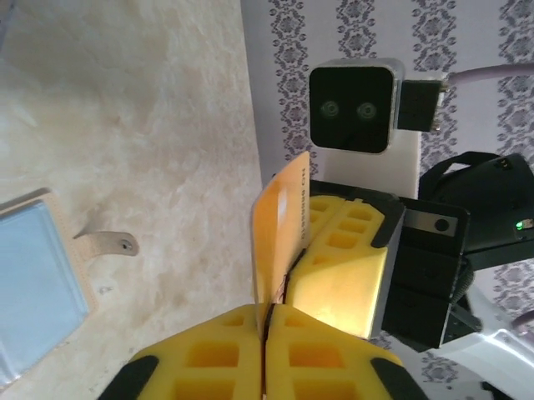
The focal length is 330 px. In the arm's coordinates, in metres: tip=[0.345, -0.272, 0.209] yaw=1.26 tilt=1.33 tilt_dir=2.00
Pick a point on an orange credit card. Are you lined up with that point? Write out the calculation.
Orange credit card: at (282, 226)
Where the gripper would land if lowered vertically: left of the picture
Gap right in the picture ≈ -0.007 m (measured parallel to the ground, though from here the point appears right of the landing spot)
Gap up in the picture ≈ 0.026 m
Picture right, in the arm's axes = (cos(yaw), sin(yaw)) = (cos(1.26), sin(1.26)) = (0.306, 0.952)
Picture up, in the arm's axes = (-sin(yaw), cos(yaw)) = (-0.952, 0.306)
Move = gap right × picture right + gap up × picture up = -0.007 × (0.306, 0.952) + 0.026 × (-0.952, 0.306) = (-0.027, 0.001) m
Goal = tip + move = (0.345, -0.272) + (-0.027, 0.001) = (0.318, -0.271) m
Distance to move = √((-0.027)² + 0.001²) = 0.027 m
Lined up (within 0.02 m)? 0.027 ≥ 0.02, so no
